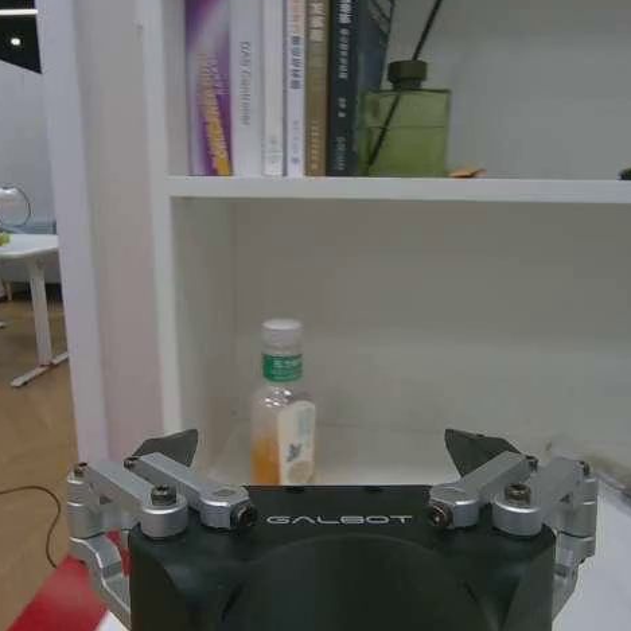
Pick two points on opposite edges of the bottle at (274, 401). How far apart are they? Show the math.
True size: about 5.9 cm
Edge pixels: (252, 401), (310, 401)
Size in pixels = 310 - 252 = 58 px
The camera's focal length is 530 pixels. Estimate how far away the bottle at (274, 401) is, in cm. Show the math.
Distance = focal length * true size / size in pixels = 530 * 5.9 / 58 = 53.9 cm
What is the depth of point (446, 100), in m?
0.526
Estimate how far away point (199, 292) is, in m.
0.576
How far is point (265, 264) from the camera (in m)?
0.724
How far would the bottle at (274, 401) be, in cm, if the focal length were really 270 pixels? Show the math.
Distance = focal length * true size / size in pixels = 270 * 5.9 / 58 = 27.5 cm
